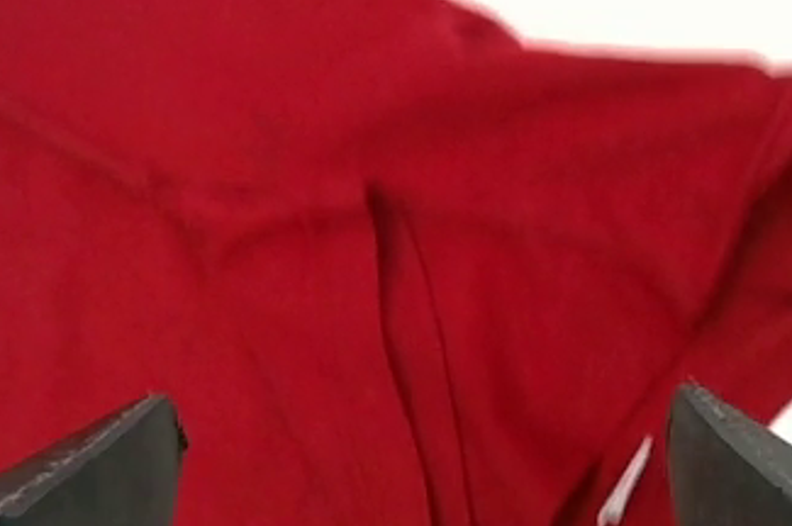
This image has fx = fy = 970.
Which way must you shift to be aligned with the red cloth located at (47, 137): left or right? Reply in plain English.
From what I can see, left.

